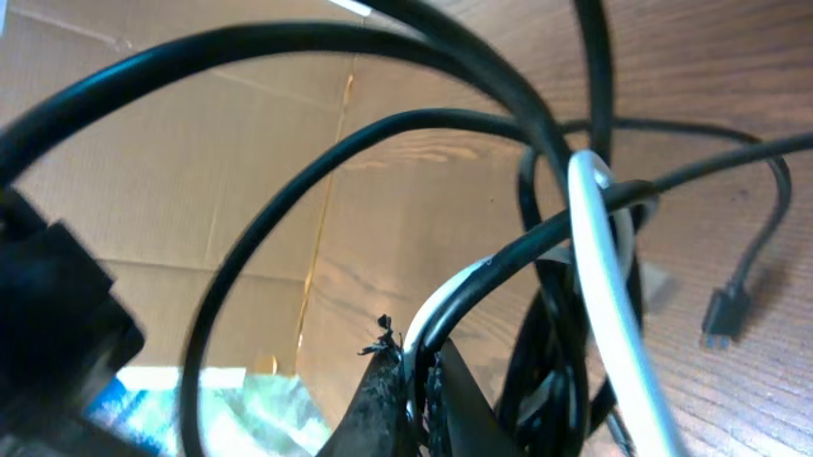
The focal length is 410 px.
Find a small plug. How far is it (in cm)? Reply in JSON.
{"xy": [729, 305], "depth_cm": 22.6}
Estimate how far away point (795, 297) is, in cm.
20.3
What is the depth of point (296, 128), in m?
0.860
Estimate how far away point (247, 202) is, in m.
0.830
